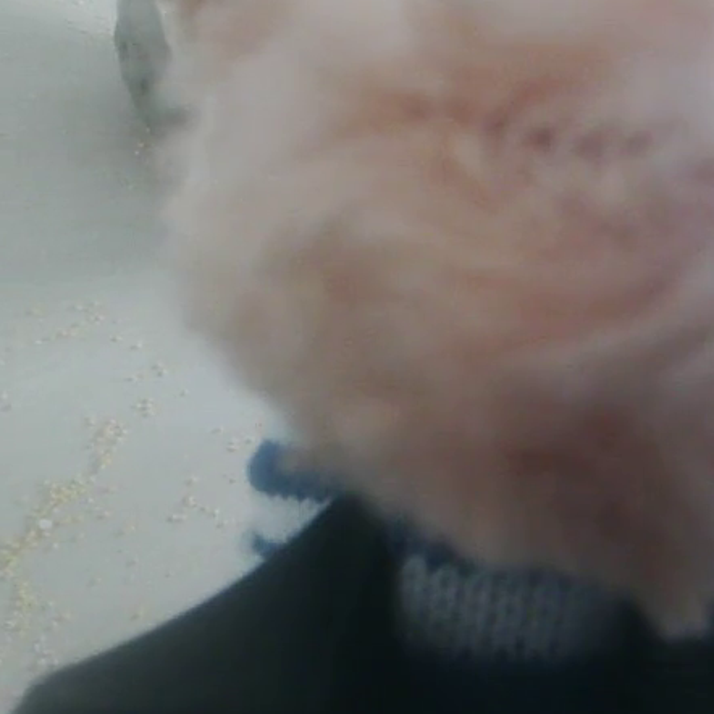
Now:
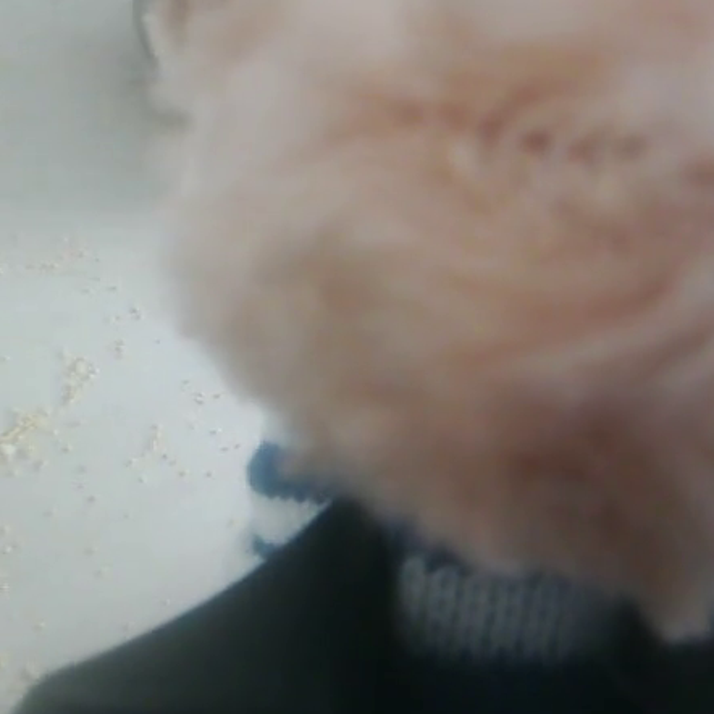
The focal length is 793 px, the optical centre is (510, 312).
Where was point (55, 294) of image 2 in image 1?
[75, 362]
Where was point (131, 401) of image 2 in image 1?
[162, 458]
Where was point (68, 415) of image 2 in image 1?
[101, 482]
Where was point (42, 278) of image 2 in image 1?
[61, 348]
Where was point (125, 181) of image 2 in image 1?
[134, 238]
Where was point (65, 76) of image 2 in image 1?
[63, 141]
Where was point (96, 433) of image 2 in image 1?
[130, 496]
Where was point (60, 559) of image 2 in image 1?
[107, 628]
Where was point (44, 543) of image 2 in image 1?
[89, 614]
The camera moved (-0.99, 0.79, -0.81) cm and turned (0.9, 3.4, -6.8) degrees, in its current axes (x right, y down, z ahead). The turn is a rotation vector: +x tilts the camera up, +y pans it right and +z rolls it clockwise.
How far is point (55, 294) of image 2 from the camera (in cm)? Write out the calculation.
In image 1: (75, 362)
Lens distortion: small
Corrected for the turn = (75, 362) rotated by (-0.9, -3.4, 6.8) degrees = (8, 320)
Parallax in x = 8 - 55 = -47 px
Pixels from centre = 8 - 510 = -502 px
Depth = (focal length · move right - pixels from centre · move ahead) / parallax = (793 · (-0.99) - (-502) · (-0.81)) / (-47) = (-785.07 - 406.62) / (-47) = -1191.69 / (-47) = 25.4 cm
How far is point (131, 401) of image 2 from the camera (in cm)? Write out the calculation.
In image 1: (162, 458)
Lens distortion: small
Corrected for the turn = (162, 458) rotated by (-0.9, -3.4, 6.8) degrees = (87, 429)
Parallax in x = 87 - 131 = -44 px
Pixels from centre = 87 - 510 = -423 px
Depth = (focal length · move right - pixels from centre · move ahead) / parallax = (793 · (-0.99) - (-423) · (-0.81)) / (-44) = (-785.07 - 342.63) / (-44) = -1127.7 / (-44) = 25.6 cm
